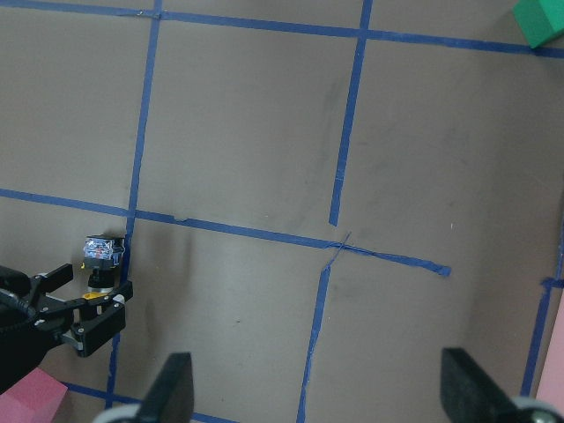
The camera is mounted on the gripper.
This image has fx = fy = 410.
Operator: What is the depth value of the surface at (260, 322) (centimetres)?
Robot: 48.3
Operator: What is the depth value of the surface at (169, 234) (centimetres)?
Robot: 49.5
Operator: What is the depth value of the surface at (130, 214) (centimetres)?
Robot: 50.0
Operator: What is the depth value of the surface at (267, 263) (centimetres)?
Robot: 47.9
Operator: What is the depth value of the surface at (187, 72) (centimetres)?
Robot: 48.0
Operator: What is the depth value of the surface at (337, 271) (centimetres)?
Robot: 46.7
